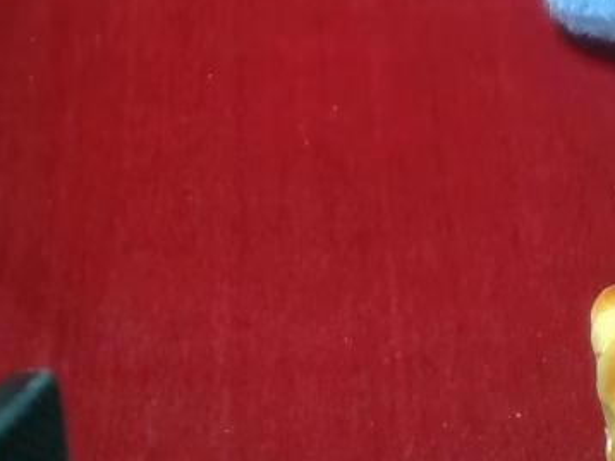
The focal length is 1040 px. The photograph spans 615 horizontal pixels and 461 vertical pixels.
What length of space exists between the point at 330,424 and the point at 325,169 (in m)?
0.106

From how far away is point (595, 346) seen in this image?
0.370m

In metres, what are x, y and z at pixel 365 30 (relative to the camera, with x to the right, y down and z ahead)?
(0.025, -0.089, 0.460)

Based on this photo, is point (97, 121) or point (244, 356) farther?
point (97, 121)

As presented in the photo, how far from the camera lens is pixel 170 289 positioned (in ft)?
1.328

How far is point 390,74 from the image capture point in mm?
447

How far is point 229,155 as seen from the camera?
1.418 ft

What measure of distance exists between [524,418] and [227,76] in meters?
0.192

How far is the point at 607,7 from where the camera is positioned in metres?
0.419

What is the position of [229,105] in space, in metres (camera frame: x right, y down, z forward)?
(-0.033, -0.053, 0.445)

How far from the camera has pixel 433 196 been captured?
0.416 m

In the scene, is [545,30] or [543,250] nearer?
[543,250]

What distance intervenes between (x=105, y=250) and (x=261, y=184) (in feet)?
0.217

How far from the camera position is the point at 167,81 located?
45.3 centimetres

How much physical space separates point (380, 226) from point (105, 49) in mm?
151

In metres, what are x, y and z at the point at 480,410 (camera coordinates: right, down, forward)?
(0.061, 0.064, 0.373)

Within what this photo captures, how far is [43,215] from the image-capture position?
0.424 m

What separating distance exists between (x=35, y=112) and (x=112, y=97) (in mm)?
32

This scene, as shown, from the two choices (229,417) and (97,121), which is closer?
(229,417)

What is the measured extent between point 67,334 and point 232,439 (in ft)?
0.248

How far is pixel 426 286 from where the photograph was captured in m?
0.398
